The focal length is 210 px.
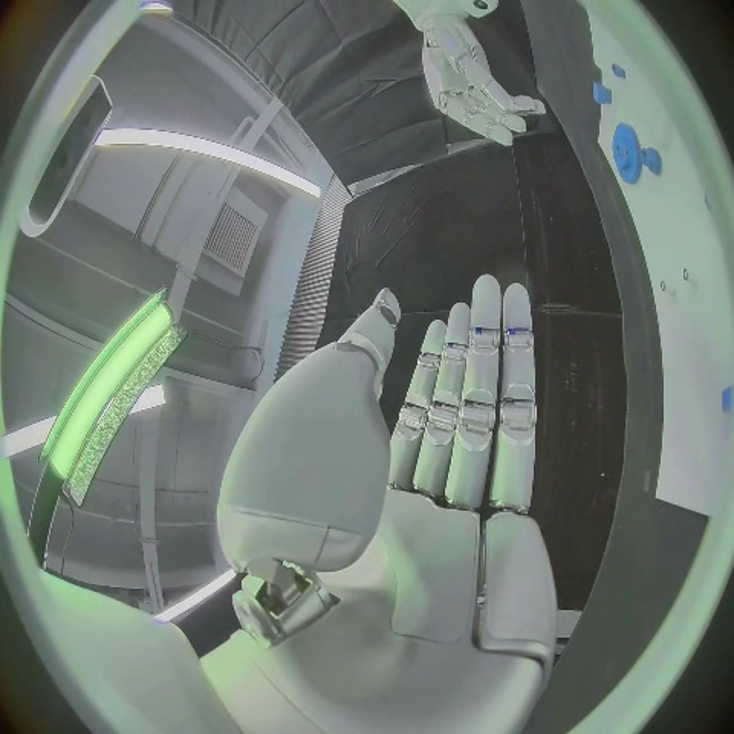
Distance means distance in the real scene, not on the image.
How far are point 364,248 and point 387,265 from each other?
0.246 m

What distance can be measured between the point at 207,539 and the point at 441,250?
272.6cm

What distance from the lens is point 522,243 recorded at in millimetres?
652

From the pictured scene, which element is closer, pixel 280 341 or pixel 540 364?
pixel 540 364

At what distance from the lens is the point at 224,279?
6.030ft

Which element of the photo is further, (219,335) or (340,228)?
(219,335)

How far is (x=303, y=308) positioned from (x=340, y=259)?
476 mm

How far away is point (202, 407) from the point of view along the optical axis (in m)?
1.668

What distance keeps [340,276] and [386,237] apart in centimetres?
37.7

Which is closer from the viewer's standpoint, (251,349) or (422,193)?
(422,193)

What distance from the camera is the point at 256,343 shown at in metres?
1.951

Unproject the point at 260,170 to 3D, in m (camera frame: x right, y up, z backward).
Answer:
(-0.883, 1.284, -1.269)

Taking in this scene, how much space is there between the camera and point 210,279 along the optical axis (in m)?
1.728

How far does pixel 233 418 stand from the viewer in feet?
6.275

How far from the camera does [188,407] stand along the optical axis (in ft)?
4.916

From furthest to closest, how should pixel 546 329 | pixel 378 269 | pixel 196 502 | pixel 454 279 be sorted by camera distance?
1. pixel 196 502
2. pixel 378 269
3. pixel 454 279
4. pixel 546 329

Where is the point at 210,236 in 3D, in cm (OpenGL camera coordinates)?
(-165.5, 109.4, -162.8)

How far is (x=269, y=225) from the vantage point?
2.045 metres

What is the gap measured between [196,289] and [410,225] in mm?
2073

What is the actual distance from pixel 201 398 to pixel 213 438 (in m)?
0.357

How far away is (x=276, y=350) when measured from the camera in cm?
175.4

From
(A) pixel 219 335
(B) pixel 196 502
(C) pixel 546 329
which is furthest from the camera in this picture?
(A) pixel 219 335

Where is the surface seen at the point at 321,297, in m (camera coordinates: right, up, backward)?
(-0.350, 0.414, -1.473)
